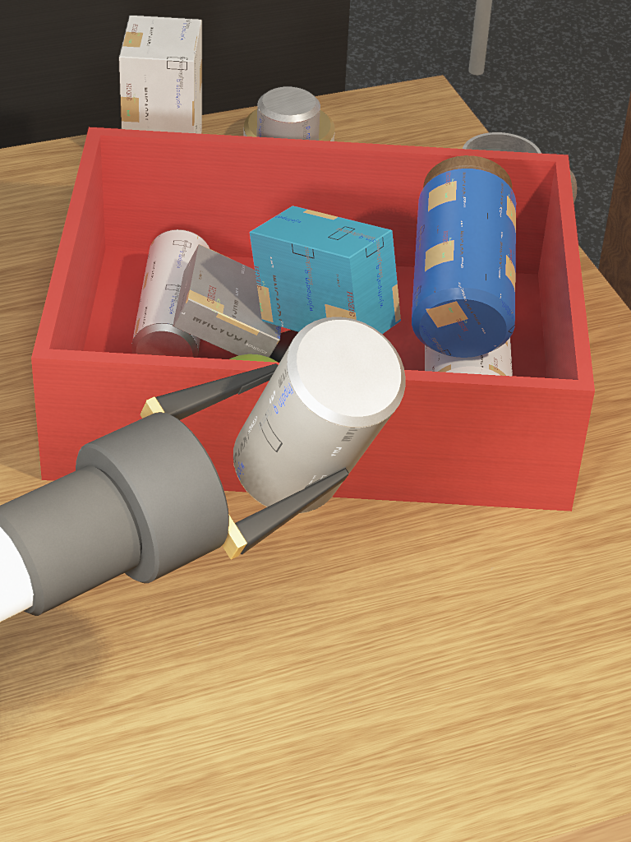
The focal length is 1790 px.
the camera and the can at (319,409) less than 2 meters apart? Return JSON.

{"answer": true}

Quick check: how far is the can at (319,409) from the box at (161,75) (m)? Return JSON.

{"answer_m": 0.72}

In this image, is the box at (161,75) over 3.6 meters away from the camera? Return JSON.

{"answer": false}

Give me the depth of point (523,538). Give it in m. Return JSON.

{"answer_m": 1.32}

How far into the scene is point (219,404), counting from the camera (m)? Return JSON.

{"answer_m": 1.29}

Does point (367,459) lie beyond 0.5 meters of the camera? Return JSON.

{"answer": true}

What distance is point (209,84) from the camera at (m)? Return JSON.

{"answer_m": 2.05}

